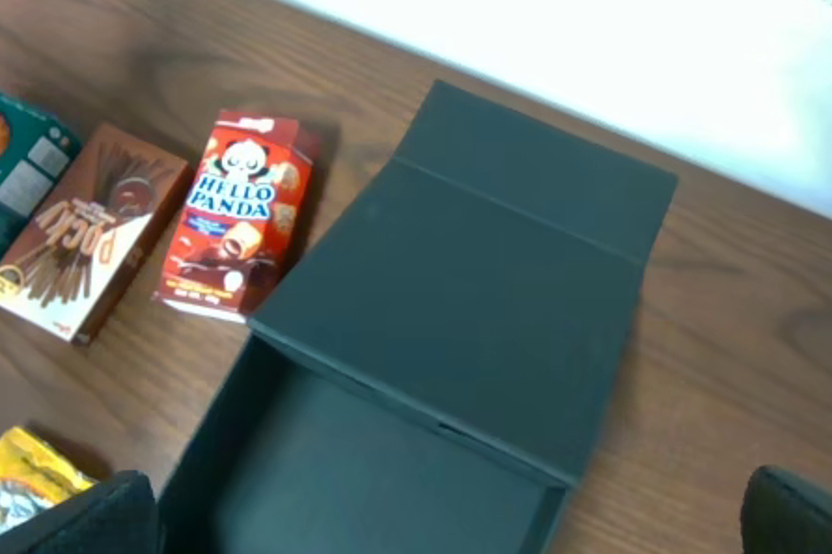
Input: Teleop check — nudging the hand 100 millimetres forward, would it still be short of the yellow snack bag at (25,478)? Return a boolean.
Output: true
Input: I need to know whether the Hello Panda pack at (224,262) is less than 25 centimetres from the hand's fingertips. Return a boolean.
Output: false
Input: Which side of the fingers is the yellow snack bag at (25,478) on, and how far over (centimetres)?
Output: 26.2 centimetres to the left
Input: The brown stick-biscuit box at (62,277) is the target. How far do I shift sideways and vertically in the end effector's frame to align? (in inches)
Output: 10.2 inches to the left and 3.5 inches down
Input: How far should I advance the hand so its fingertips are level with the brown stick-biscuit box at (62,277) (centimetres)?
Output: 30.5 centimetres
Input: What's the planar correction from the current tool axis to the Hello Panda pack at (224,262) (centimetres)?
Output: 14.2 centimetres to the left and 7.2 centimetres down
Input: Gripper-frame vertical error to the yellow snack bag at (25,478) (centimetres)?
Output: 19.0 centimetres down
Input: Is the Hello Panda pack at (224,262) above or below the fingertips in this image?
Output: above
